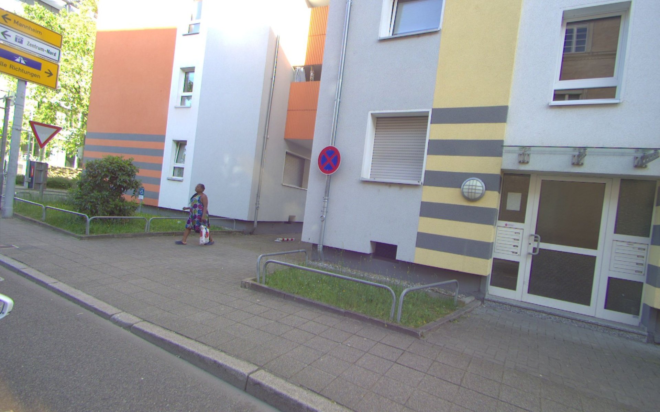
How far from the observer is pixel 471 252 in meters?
5.81

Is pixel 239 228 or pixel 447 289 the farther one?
pixel 239 228

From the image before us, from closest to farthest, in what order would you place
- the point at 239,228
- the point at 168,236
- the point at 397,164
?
the point at 397,164 → the point at 168,236 → the point at 239,228

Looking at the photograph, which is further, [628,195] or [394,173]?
[394,173]

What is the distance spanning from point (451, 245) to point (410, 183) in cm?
142

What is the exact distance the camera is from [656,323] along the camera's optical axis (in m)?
4.72

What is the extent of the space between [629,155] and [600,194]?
192cm

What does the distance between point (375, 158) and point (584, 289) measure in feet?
13.9

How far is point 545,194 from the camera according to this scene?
5.70 metres

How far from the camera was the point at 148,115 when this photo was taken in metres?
14.2

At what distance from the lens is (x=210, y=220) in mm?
8937

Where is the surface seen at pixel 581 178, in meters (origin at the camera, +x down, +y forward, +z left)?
(-0.57, 5.48, -4.04)

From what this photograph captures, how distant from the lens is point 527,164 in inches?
218

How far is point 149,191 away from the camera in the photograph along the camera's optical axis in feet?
46.0

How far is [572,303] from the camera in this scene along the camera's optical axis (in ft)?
17.9

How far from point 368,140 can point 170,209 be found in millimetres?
9832

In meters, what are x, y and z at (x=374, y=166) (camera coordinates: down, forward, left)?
(-0.98, 7.13, -0.90)

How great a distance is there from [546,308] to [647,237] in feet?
5.66

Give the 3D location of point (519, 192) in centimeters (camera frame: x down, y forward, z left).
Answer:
(-38, 589, -326)

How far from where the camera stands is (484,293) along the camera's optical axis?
19.2 feet

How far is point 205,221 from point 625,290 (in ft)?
27.9

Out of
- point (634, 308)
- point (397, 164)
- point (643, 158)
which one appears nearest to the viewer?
point (643, 158)

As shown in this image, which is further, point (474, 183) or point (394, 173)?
point (394, 173)
